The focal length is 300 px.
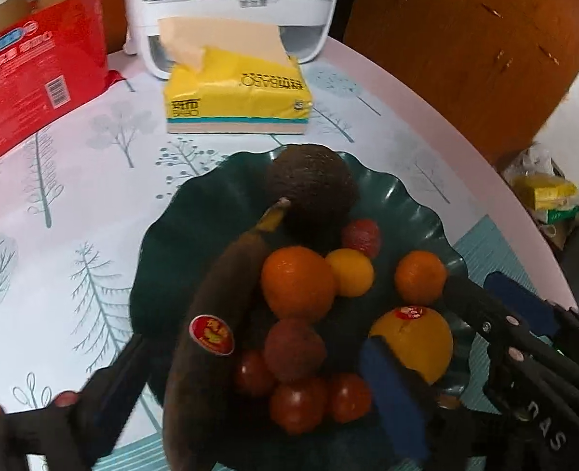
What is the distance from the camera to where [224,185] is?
20.8cm

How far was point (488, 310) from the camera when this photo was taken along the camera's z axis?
108 mm

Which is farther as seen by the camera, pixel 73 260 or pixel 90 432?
pixel 73 260

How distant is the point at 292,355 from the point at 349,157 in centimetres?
17.0

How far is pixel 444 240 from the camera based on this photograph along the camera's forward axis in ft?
0.730

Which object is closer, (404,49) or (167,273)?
(167,273)

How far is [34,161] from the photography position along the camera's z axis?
0.216 meters

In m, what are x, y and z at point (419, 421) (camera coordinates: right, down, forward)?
(0.038, 0.050, 0.065)

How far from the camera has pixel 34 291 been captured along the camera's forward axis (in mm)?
156

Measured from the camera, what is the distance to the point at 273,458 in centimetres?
12.4

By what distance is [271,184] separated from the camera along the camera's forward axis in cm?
18.5

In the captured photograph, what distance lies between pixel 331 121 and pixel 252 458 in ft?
1.028

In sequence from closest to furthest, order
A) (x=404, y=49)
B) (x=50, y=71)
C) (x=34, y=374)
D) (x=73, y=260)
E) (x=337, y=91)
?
(x=34, y=374) → (x=73, y=260) → (x=50, y=71) → (x=337, y=91) → (x=404, y=49)

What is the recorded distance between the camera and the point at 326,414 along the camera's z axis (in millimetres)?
152

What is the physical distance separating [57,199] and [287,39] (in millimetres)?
342

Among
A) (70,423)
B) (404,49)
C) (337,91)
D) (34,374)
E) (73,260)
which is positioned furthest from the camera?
(404,49)

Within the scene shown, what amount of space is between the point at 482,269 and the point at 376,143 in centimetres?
17.3

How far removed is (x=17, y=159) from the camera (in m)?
0.213

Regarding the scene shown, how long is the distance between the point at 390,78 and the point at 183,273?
0.443 meters

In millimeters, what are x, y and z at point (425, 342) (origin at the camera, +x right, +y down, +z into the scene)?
(77, 57, 145)

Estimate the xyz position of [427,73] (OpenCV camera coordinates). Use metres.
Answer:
(0.823, -0.943, 1.399)

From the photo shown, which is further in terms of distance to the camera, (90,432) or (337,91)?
(337,91)

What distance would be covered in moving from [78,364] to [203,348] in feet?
0.322
